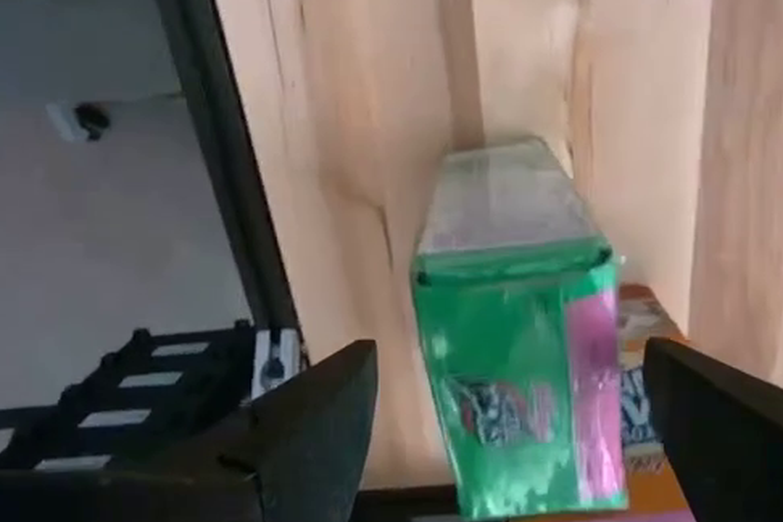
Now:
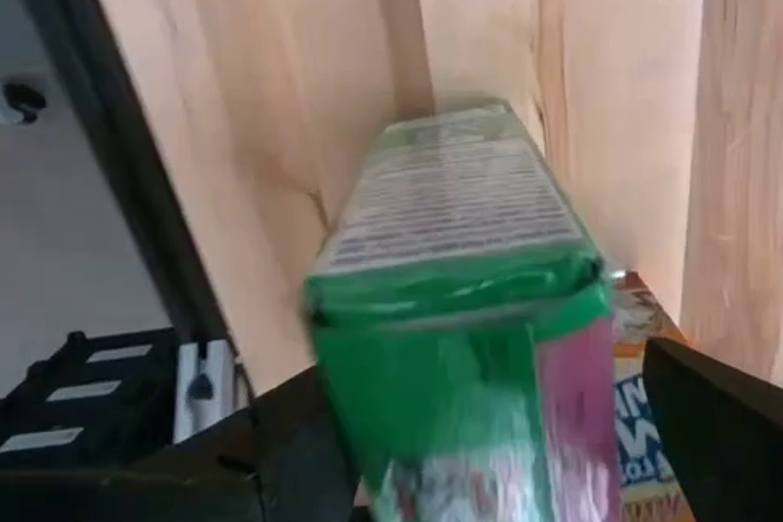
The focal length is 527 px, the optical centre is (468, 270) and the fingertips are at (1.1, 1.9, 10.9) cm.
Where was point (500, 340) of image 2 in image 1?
[541, 298]
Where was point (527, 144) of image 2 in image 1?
[560, 172]
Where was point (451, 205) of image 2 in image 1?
[507, 212]
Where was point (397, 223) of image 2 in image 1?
[469, 224]
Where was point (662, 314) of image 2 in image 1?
[669, 321]
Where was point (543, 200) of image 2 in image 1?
[573, 211]
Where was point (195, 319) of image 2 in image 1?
[270, 311]
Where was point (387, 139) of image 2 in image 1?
[449, 165]
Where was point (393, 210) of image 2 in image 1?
[465, 216]
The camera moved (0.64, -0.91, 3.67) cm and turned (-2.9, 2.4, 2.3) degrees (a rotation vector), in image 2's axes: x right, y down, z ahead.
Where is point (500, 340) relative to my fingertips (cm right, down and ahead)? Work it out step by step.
Same point in image 1: (541, 298)
Lens distortion: small
Corrected for the turn = (541, 298) rotated by (2.9, -2.4, -2.3) degrees = (519, 269)
Shift in y = 269 - 340 = -71 px
Pixels from centre = 269 - 270 = -1 px
Depth = (focal length * move down - pixels from centre * move ahead) / shift = (527 * (-0.91) - (-1) * 3.67) / (-71) = (-479.57 - (-3.67)) / (-71) = -475.9 / (-71) = 6.7 cm
Right of the camera = (x - centre x) * depth / focal length = (500 - 468) * 6.7 / 527 = 0.4 cm
Down from the camera = (y - centre y) * depth / focal length = (340 - 270) * 6.7 / 527 = 0.9 cm
Offset = (right, down, depth) - fingertips = (0.4, 0.9, 6.7) - (1.1, 1.9, 10.9) = (-0.7, -1.0, -4.2) cm
If I closed now, would that point be between the fingertips? no
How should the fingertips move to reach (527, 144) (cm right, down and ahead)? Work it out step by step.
Same point in image 1: (560, 172)
Lens distortion: small
Corrected for the turn = (560, 172) rotated by (2.9, -2.4, -2.3) degrees = (534, 142)
Shift in x = 534 - 527 = 7 px, too small to triangulate
Depth by eye ≈ 13.0 cm
Right of the camera = (x - centre x) * depth / focal length = (527 - 468) * 13.0 / 527 = 1.5 cm
Down from the camera = (y - centre y) * depth / focal length = (144 - 270) * 13.0 / 527 = -3.1 cm
Offset = (right, down, depth) - fingertips = (1.5, -3.1, 13.0) - (1.1, 1.9, 10.9) = (0.4, -5.0, 2.1) cm
If I closed now, would that point be between the fingertips? no
